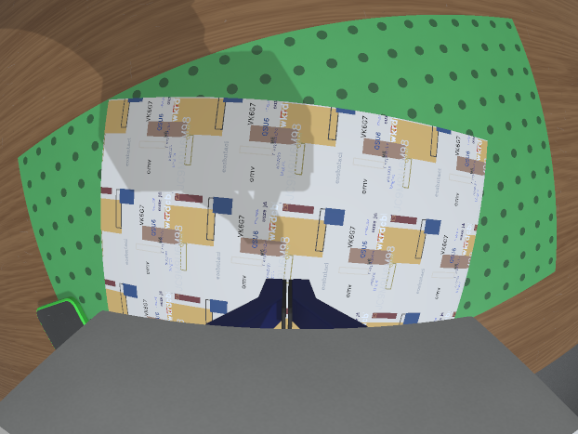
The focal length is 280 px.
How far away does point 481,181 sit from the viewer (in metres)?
0.18

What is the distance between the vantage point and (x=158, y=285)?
0.20 meters

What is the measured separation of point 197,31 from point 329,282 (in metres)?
0.21

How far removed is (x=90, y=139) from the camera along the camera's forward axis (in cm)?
17.8

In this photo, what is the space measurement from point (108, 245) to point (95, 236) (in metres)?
0.01

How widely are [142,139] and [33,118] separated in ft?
0.45

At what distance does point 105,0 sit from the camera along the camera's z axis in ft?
0.52

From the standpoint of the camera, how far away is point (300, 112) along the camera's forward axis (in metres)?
0.18

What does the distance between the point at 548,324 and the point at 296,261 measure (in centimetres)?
31.1

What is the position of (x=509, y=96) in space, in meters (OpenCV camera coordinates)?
(0.188, -0.103, 0.173)

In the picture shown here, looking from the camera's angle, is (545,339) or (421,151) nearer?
(421,151)

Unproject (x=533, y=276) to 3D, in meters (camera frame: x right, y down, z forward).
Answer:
(0.240, 0.059, 0.199)

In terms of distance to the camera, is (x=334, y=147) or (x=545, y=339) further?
(x=545, y=339)

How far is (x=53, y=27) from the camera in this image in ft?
0.52

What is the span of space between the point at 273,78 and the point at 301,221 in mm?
99

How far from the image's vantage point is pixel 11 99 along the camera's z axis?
0.17m

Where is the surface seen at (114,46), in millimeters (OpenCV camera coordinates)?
(-140, -136, 167)

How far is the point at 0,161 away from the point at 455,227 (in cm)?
43.3

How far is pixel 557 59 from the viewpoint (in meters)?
0.17

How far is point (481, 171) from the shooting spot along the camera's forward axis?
0.601 feet
